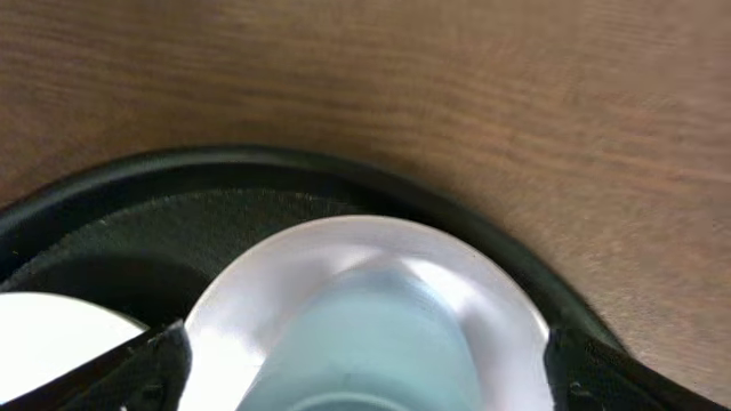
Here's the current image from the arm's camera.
Operator: how far away is point x=87, y=147 from the camera in this shot
(A) 123 millimeters
(B) 183 millimeters
Robot: B
Operator: Compute the depth of point x=35, y=147 in camera coordinates.
(A) 46 millimeters
(B) 184 millimeters
(C) 92 millimeters
(D) 23 millimeters
Robot: B
Operator: What's the camera depth reading for point x=369, y=130?
(A) 363 millimeters
(B) 83 millimeters
(C) 40 millimeters
(D) 174 millimeters
Robot: D
Operator: How far from the camera would you say point x=135, y=364 is?
(A) 127 millimeters
(B) 73 millimeters
Robot: B
Operator: How far is point x=35, y=147 to point x=631, y=91?
(A) 288 millimeters
(B) 142 millimeters
(C) 70 millimeters
Robot: A
Operator: If I'm looking through this camera, how far away is point x=401, y=186?
(A) 315 millimeters
(B) 165 millimeters
Robot: B
Operator: How much distance separates the camera from point x=631, y=91?
(A) 110 millimeters
(B) 72 millimeters
(C) 167 millimeters
Robot: C
Operator: How far away from the viewer does point x=594, y=186 sit?
(A) 164 millimeters
(B) 303 millimeters
Robot: A
